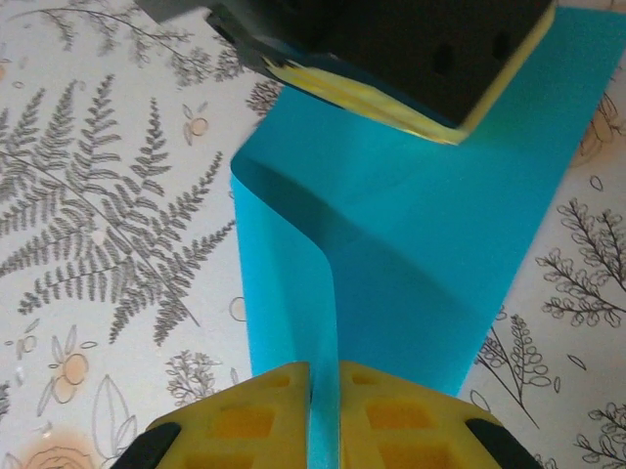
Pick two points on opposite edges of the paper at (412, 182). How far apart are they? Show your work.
True span ≈ 9.7 cm
Edge pixels: (270, 114), (531, 239)
Span in the image = sqrt((531 - 270)^2 + (239 - 114)^2) = 289 px
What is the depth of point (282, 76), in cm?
9.7
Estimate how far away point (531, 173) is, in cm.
11.2
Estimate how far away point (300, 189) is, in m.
0.130
